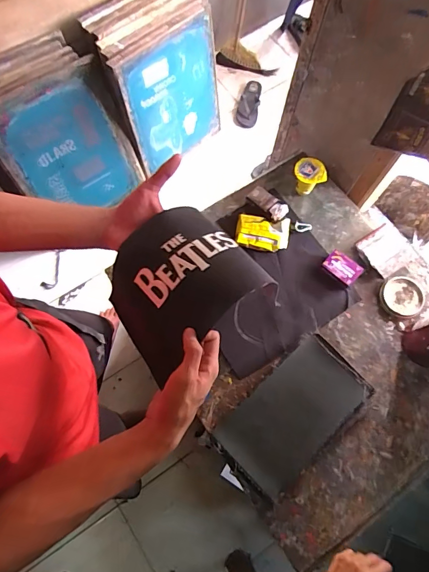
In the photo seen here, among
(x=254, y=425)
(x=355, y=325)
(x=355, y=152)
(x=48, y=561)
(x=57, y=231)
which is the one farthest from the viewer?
(x=48, y=561)

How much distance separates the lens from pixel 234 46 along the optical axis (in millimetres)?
2008

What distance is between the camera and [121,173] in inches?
63.40

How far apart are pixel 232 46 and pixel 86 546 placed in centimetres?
227.7

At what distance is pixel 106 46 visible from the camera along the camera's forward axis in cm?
132.1

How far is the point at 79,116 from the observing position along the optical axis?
4.726 feet

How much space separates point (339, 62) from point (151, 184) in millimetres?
652

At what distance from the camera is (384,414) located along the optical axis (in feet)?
2.90

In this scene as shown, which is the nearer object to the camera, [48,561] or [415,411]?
[415,411]

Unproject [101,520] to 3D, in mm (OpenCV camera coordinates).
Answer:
(-391, 811, 1324)

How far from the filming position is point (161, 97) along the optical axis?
1549mm

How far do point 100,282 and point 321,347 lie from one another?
1022 millimetres

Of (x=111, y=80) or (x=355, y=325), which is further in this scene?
(x=111, y=80)

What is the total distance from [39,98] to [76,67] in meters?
0.17

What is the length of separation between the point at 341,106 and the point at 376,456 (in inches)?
32.93

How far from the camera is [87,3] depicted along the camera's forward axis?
136.0 centimetres

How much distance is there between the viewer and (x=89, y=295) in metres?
1.60

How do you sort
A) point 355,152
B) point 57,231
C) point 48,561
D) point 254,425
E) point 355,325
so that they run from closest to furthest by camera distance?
point 57,231 < point 254,425 < point 355,325 < point 355,152 < point 48,561

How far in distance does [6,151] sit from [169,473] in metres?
1.32

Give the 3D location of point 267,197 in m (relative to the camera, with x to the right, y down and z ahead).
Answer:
(0.138, -0.232, 1.035)

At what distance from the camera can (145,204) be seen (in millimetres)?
540

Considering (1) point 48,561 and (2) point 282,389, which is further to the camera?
(1) point 48,561

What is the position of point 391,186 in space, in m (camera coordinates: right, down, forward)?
(0.661, -0.372, 1.492)
